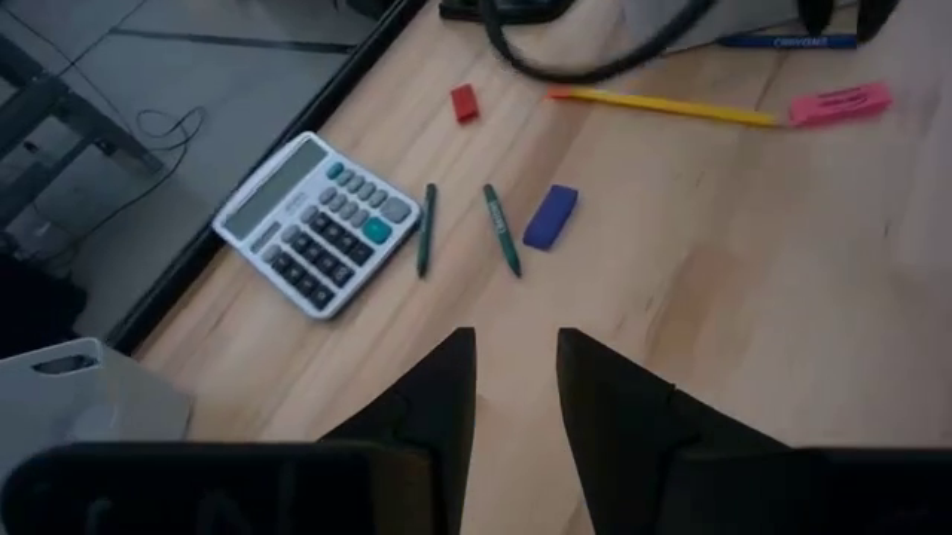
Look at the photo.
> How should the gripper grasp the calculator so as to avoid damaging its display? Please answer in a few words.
Gently, by its edges.
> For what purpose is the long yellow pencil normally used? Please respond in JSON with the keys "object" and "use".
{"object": "pencil", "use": "writing or drawing"}
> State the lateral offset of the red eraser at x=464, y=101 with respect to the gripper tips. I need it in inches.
left: 1.0
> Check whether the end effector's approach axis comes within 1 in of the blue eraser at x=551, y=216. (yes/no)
no
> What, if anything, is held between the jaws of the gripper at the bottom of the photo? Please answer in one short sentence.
The gripper is not holding anything.
